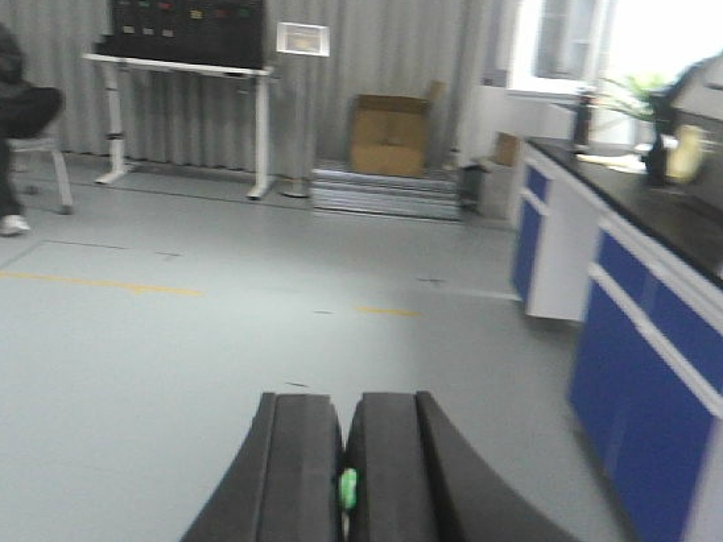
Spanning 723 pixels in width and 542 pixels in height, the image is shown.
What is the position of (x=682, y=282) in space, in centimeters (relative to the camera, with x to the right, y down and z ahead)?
(67.0, 2.5, 139.5)

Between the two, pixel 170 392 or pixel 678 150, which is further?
pixel 170 392

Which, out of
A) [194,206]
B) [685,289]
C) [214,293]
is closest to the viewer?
[685,289]

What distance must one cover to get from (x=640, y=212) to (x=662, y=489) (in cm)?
65.4

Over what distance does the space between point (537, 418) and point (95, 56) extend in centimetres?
348.2

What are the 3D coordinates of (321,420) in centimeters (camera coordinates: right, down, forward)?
(-0.7, 2.4, 10.5)

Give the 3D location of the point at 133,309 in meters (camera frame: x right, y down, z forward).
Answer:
(-0.897, 0.151, 2.561)

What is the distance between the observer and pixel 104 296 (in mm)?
2658

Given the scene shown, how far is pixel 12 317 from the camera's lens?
95.07 inches

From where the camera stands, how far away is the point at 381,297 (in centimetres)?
290.6

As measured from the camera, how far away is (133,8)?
3.957 m

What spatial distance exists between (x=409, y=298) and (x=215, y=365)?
1030 mm

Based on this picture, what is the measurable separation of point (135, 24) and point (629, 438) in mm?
3673

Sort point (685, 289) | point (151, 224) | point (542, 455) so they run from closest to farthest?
point (685, 289) < point (542, 455) < point (151, 224)

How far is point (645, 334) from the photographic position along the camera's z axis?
1.556m

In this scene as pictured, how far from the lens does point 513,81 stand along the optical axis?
2.825 m

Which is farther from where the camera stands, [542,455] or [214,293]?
[214,293]

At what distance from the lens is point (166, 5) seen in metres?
3.943

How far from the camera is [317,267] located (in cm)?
319.3

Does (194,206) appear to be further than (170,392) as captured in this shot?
Yes

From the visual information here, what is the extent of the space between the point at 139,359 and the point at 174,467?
614mm

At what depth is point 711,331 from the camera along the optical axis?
1.270 m

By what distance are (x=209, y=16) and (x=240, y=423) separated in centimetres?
292.7
